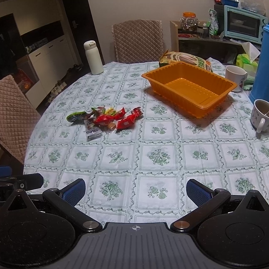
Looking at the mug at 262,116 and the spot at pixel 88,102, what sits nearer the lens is the mug at 262,116.
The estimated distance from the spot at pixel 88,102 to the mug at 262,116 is 0.59 m.
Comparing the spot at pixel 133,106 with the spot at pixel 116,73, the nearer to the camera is the spot at pixel 133,106.
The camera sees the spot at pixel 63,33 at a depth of 2.49 m.
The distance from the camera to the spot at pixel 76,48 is 2.87 m.
